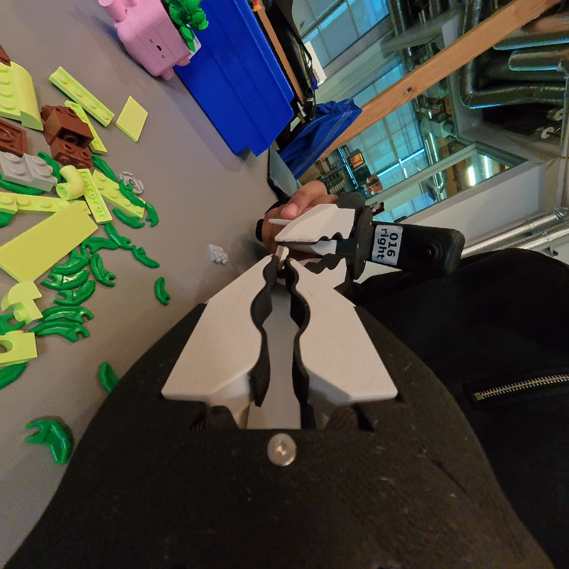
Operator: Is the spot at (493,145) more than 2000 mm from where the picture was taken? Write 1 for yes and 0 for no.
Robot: 1
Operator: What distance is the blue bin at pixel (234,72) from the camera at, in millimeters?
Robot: 295 mm
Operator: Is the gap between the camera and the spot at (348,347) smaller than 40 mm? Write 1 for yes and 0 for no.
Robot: 0
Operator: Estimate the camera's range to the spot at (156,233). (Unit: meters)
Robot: 0.176 m
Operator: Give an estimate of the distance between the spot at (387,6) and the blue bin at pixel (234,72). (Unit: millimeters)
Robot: 6587 mm
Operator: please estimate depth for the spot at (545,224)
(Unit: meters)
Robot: 2.427 m
